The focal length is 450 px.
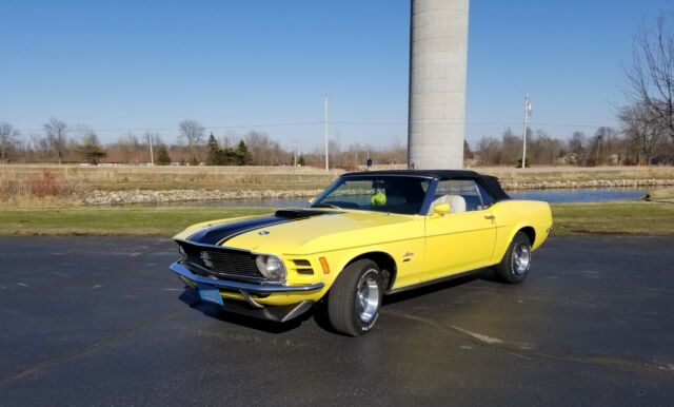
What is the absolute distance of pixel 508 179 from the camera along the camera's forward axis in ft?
156

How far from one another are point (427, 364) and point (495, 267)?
2.83m

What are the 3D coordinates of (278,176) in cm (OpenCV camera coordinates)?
(-637, -293, 4953)

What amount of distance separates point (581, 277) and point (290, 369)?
480cm

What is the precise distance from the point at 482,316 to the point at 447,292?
0.98 metres

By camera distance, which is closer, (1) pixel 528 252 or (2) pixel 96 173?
(1) pixel 528 252

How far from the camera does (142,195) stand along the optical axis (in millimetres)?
31609

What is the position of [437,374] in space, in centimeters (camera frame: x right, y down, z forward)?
(77, 131, 347)

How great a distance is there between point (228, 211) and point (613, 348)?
43.7ft

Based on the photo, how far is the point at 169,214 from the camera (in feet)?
49.6

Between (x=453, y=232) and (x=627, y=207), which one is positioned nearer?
(x=453, y=232)

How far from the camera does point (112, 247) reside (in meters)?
9.28

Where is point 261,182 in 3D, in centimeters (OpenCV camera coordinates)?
(-729, -199, 4403)

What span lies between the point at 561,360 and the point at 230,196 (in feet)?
102

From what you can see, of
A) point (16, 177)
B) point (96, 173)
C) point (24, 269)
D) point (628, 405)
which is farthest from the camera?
point (96, 173)

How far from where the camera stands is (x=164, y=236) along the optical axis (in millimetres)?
10609

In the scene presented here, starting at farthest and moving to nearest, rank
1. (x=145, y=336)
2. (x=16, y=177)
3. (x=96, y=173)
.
(x=96, y=173) > (x=16, y=177) > (x=145, y=336)

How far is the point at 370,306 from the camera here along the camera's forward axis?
4414 millimetres

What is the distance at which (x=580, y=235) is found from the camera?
10102mm

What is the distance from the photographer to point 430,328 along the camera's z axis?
450 cm

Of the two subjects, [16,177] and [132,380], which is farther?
[16,177]

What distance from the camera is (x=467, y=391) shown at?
3.20 m

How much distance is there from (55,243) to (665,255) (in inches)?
468
